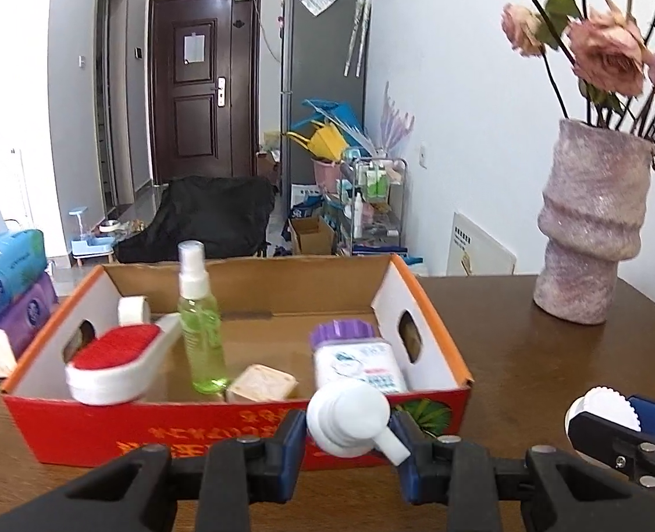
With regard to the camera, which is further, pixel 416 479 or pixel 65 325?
pixel 65 325

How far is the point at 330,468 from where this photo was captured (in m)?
0.278

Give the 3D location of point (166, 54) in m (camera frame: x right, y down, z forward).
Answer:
(-1.694, -2.253, 3.981)

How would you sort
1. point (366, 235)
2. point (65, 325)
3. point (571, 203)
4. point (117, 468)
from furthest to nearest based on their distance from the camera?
point (366, 235), point (571, 203), point (65, 325), point (117, 468)

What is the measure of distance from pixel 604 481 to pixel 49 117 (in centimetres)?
285.8

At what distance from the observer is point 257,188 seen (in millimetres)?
1624

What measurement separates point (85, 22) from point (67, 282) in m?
1.886

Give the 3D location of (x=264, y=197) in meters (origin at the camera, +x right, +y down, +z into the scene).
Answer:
(-0.236, -0.256, 1.607)

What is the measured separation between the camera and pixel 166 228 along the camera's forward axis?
1.627 m

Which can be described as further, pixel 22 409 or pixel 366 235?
pixel 366 235

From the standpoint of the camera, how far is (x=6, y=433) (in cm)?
28.4

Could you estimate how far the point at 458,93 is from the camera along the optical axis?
142.2 centimetres

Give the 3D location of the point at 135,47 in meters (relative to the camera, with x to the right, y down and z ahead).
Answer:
(-1.899, -2.200, 3.612)

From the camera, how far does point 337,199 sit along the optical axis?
2.353 m

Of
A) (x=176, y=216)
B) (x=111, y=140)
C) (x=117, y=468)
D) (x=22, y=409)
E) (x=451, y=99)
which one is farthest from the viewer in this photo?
(x=111, y=140)

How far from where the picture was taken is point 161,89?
4119 mm

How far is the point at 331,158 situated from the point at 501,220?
150.7 centimetres

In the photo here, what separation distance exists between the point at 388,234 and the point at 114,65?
3078 millimetres

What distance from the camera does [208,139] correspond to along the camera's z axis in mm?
4421

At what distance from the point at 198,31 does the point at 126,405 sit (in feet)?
15.316

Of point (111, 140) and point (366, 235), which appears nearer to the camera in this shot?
point (366, 235)

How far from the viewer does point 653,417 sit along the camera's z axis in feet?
0.530

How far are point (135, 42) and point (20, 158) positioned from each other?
2.126 m
